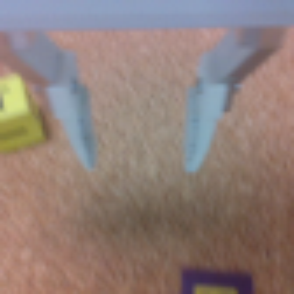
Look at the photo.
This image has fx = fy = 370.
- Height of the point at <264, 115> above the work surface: 0 mm.
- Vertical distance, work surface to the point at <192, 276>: 35 mm.
